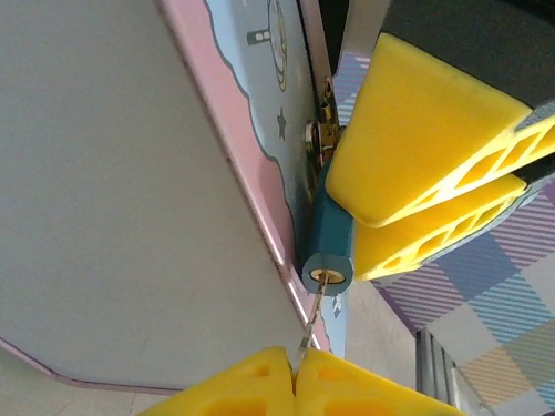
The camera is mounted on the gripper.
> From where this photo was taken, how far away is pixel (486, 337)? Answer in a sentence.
Along the camera's viewing axis, pixel (486, 337) is 655 millimeters out.
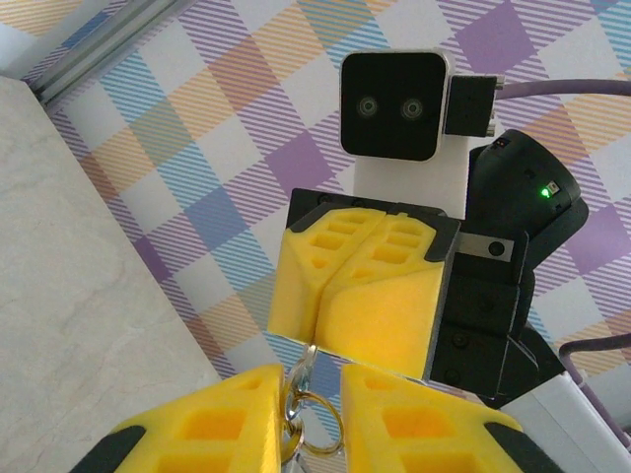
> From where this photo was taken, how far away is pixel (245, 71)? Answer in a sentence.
Along the camera's viewing axis, pixel (245, 71) is 636 millimeters out.
